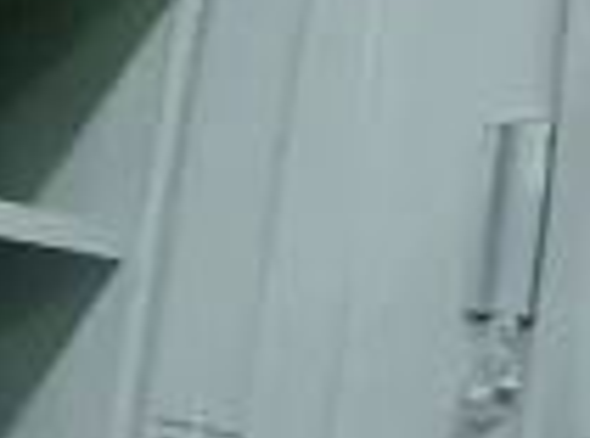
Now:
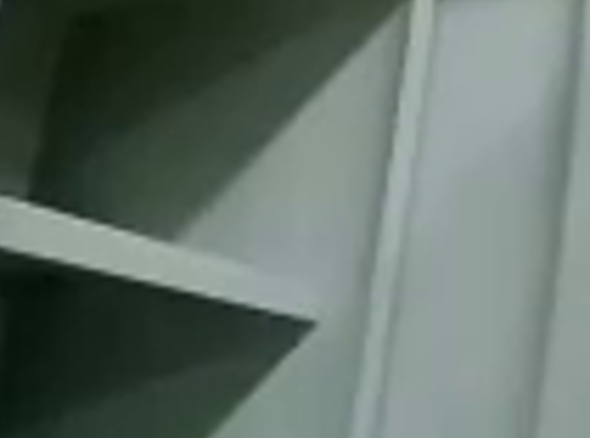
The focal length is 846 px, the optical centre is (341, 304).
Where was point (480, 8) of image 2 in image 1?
out of view
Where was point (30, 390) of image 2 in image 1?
out of view
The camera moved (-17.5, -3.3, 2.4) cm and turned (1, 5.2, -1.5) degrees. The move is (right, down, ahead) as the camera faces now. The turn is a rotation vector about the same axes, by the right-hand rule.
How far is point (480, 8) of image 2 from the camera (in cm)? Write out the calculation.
Match in image 1: out of view, so can't triangulate
Estimated depth ~ 46.3 cm
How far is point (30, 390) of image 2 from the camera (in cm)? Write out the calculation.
Match in image 1: out of view, so can't triangulate
Estimated depth ~ 67.2 cm
